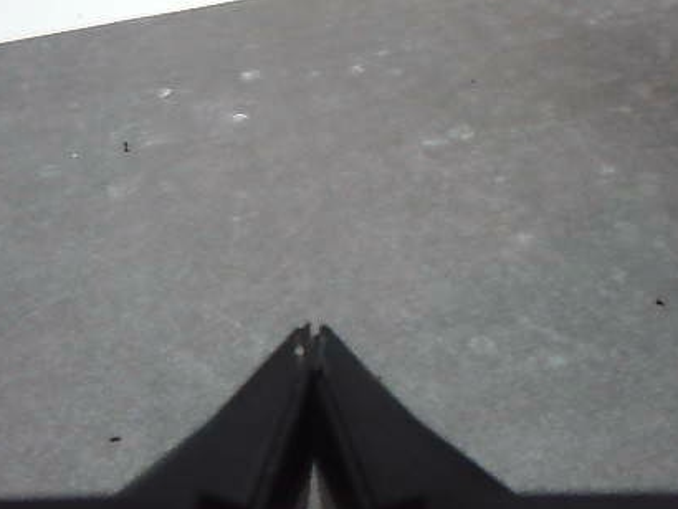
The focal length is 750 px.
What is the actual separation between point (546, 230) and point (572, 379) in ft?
0.31

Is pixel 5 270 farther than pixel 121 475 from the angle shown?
Yes

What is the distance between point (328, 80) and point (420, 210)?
7.49 inches

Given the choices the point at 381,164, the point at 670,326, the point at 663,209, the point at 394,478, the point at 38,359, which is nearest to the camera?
the point at 394,478

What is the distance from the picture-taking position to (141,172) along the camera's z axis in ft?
1.48

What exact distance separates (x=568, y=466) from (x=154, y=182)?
11.13 inches

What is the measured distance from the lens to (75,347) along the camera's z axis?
327 mm

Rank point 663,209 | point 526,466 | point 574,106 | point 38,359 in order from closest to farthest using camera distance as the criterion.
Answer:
point 526,466 → point 38,359 → point 663,209 → point 574,106

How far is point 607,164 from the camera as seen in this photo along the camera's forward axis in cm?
40.1

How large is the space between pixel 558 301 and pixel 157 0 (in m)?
0.54

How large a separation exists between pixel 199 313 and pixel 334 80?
25.7cm

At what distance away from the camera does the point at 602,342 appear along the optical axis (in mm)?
297

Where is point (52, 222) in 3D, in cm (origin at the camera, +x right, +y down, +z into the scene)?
(-16.0, -1.8, 41.5)

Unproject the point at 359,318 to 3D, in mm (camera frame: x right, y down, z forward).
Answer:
(9, 27, 323)

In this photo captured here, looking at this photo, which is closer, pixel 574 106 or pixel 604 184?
pixel 604 184

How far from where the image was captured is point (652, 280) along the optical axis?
0.32 metres

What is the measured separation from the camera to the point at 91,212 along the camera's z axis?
41.9 cm

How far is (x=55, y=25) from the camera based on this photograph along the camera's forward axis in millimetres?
698

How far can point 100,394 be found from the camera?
0.30 meters

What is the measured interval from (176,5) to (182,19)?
1.43 inches

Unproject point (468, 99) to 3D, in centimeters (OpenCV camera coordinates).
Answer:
(8.4, -10.0, 48.2)

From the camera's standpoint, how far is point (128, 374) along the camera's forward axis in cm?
31.0

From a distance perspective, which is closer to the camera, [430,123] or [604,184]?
[604,184]
